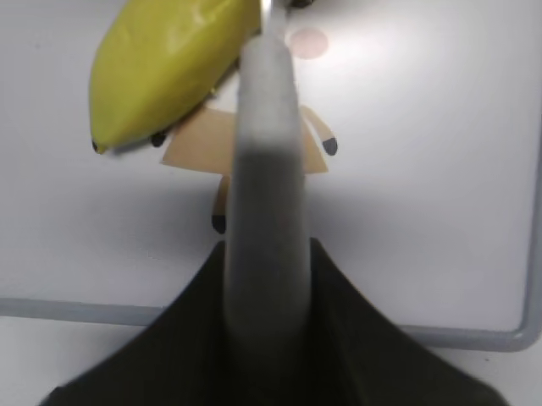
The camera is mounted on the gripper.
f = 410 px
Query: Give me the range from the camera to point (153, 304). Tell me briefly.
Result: 16.0 cm from the camera.
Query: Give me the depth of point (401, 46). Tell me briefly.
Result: Estimated at 13.8 cm.
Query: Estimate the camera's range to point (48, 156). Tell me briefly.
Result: Somewhere near 15.5 cm.
